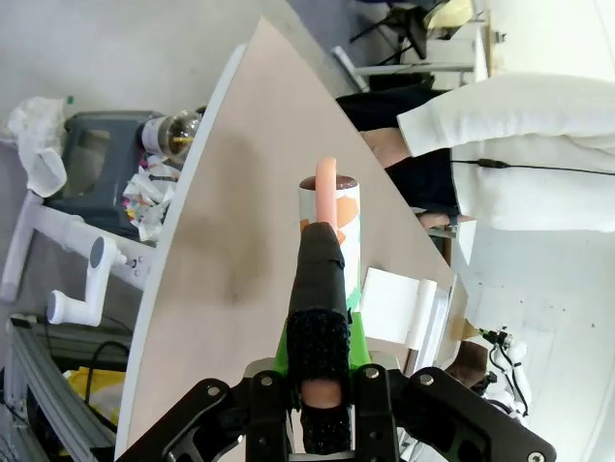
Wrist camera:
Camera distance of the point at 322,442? Estimated at 10.4 centimetres.
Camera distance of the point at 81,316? Estimated at 29.5 centimetres.
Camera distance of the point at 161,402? Estimated at 22.0 centimetres.
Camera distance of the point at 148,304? Estimated at 21.4 centimetres.
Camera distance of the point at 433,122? Estimated at 58.4 centimetres.
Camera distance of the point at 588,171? Estimated at 51.7 centimetres.
